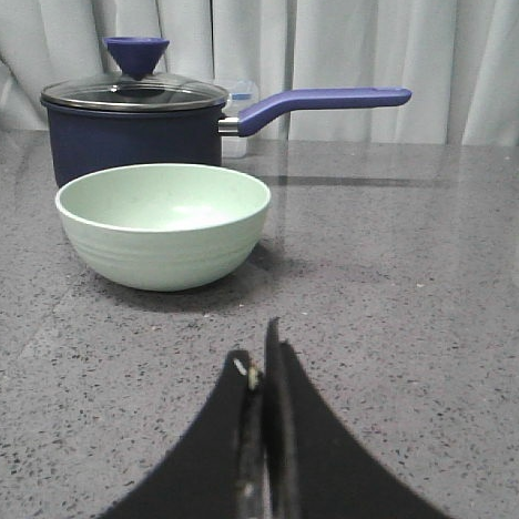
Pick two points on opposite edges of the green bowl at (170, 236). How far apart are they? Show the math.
True size: about 11.4 cm
Edges: (63, 227), (262, 227)
Size in pixels = 262 - 63 = 199 px
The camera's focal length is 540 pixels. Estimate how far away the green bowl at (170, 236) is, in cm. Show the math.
Depth = focal length * true size / size in pixels = 540 * 11.4 / 199 = 30.9 cm
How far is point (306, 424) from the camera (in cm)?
8.2
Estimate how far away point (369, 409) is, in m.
0.246
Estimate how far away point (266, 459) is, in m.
0.099
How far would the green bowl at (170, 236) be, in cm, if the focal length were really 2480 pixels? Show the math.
Depth = focal length * true size / size in pixels = 2480 * 11.4 / 199 = 142.1 cm
